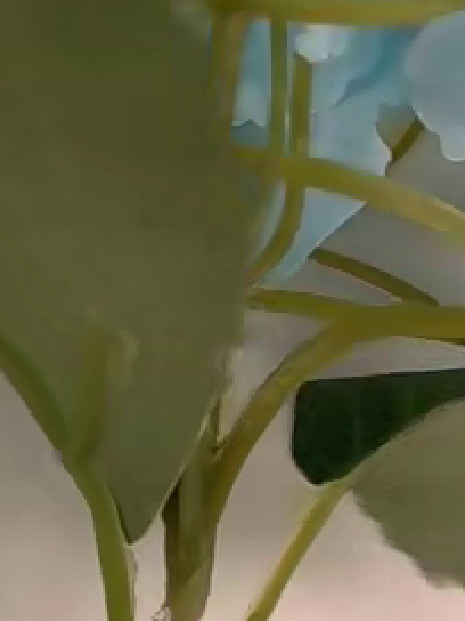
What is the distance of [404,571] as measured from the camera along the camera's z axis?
0.136 m

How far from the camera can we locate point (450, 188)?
13.1cm

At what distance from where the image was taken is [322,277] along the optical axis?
13.3 cm

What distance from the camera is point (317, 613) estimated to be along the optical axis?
135mm

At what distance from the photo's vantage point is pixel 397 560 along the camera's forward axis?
136mm

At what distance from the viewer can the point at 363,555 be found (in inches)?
5.34

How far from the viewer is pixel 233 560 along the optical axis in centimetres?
13.4

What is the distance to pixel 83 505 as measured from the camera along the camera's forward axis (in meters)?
0.133
